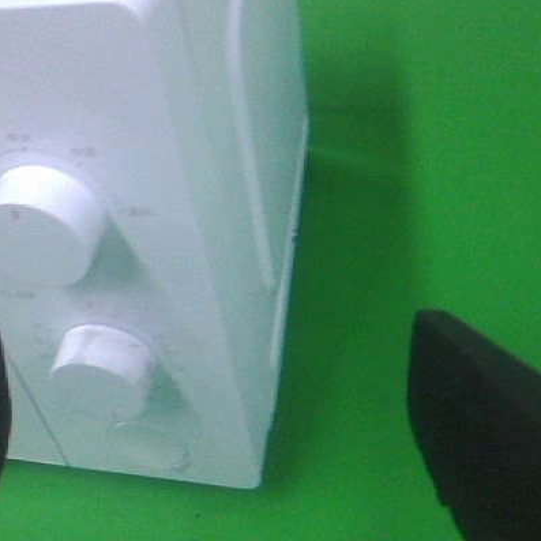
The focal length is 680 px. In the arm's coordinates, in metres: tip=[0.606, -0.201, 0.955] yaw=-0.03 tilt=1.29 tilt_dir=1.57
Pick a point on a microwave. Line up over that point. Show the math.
Microwave: at (34, 128)
Going straight down, the gripper lands: below the image
Error right in the image ≈ -0.049 m
Error up in the image ≈ 0.096 m
Image right, in the arm's axes = (cos(yaw), sin(yaw)) = (cos(-0.03), sin(-0.03)) = (1.000, -0.030)
Image up, in the arm's axes = (-sin(yaw), cos(yaw)) = (0.030, 1.000)
Move = error right · image right + error up · image up = -0.049 · (1.000, -0.030) + 0.096 · (0.030, 1.000) = (-0.046, 0.097) m
Goal = tip + move = (0.606, -0.201) + (-0.046, 0.097) = (0.560, -0.104) m
Distance to move = √((-0.046)² + 0.097²) = 0.107 m
Lined up already (within 0.02 m)? 0.107 ≥ 0.02, so no
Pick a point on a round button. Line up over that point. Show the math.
Round button: at (40, 221)
Going straight down, the gripper lands: below the image
Error right in the image ≈ -0.049 m
Error up in the image ≈ 0.081 m
Image right, in the arm's axes = (cos(yaw), sin(yaw)) = (cos(-0.03), sin(-0.03)) = (1.000, -0.030)
Image up, in the arm's axes = (-sin(yaw), cos(yaw)) = (0.030, 1.000)
Move = error right · image right + error up · image up = -0.049 · (1.000, -0.030) + 0.081 · (0.030, 1.000) = (-0.047, 0.082) m
Goal = tip + move = (0.606, -0.201) + (-0.047, 0.082) = (0.559, -0.119) m
Distance to move = √((-0.047)² + 0.082²) = 0.095 m
Lined up already (within 0.02 m)? 0.095 ≥ 0.02, so no
